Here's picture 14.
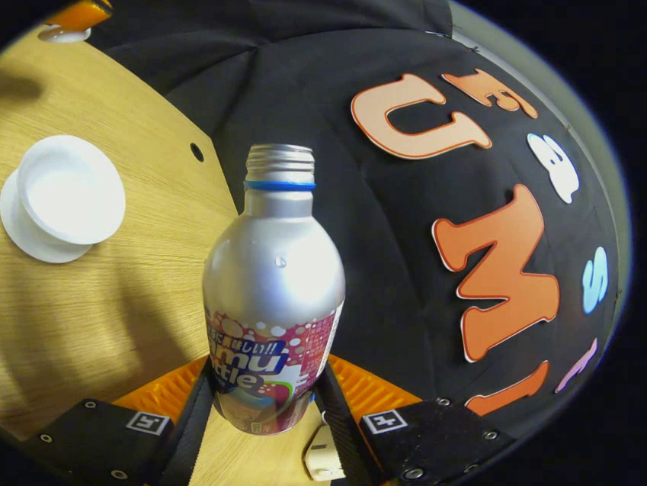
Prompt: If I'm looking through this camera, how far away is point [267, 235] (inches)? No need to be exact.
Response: The depth is 3 inches.

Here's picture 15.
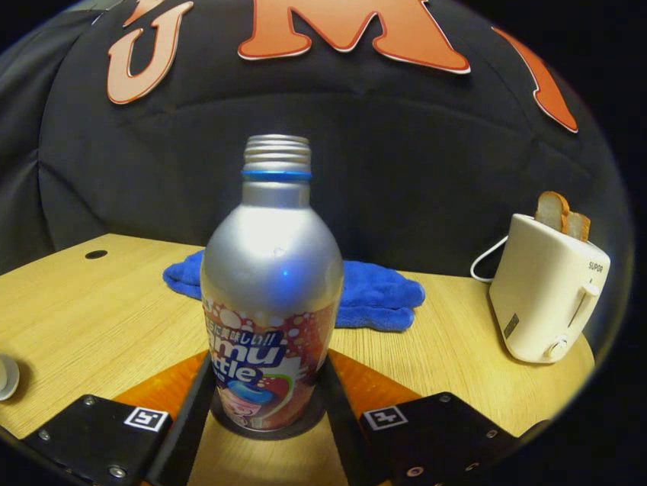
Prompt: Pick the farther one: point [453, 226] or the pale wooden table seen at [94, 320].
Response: Point [453, 226] is the more distant one.

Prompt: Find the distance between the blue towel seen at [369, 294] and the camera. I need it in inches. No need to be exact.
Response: It's about 11 inches away.

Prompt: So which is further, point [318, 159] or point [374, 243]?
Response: Point [374, 243], it's more distant.

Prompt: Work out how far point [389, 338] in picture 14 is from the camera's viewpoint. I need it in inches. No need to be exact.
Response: Estimated at 16 inches.

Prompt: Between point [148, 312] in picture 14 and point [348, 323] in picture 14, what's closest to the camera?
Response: Point [148, 312] in picture 14, by the look of it.

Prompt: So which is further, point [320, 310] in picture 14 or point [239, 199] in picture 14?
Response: I'd go with point [239, 199] in picture 14.

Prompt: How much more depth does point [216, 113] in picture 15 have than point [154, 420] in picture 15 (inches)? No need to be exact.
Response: Looks like 11 inches.

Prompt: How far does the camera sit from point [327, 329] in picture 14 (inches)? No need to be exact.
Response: The camera is 4 inches from point [327, 329] in picture 14.

